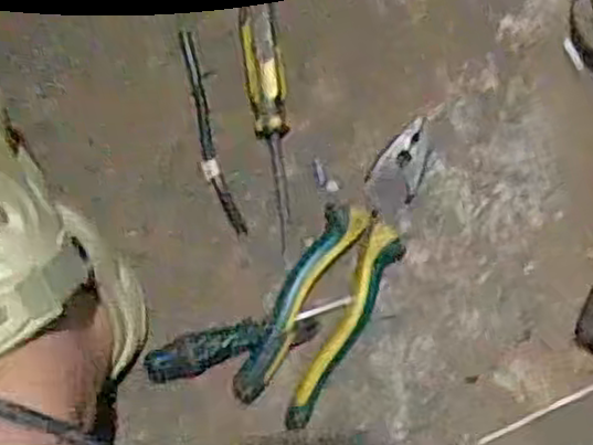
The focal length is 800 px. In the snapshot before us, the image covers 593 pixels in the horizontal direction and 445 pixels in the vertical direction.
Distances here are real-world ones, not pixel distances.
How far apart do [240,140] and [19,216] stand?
0.166 m

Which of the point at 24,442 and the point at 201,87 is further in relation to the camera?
the point at 201,87

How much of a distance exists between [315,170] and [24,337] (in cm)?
21.8

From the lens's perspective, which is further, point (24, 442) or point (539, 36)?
point (539, 36)

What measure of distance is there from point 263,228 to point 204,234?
0.036 m

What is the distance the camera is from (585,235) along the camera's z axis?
1.613 ft

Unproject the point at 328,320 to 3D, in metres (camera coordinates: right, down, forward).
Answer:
(0.019, 0.059, 0.479)

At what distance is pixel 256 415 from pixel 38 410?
0.553 feet

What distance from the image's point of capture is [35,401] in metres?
0.334

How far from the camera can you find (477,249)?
48.9 centimetres

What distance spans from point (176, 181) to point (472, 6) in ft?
0.692

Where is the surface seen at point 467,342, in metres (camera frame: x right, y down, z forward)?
(0.104, 0.073, 0.487)

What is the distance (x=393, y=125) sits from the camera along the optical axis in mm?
496

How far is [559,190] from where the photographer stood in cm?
49.3

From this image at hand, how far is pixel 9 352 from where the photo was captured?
33.0 centimetres

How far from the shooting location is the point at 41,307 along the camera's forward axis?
0.338 m

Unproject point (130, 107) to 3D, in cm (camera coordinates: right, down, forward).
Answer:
(-10.3, -7.1, 49.2)

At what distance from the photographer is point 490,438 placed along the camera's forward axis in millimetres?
485

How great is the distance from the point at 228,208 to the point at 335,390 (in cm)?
12.8

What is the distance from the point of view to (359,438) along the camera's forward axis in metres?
0.482

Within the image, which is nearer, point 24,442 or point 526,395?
point 24,442
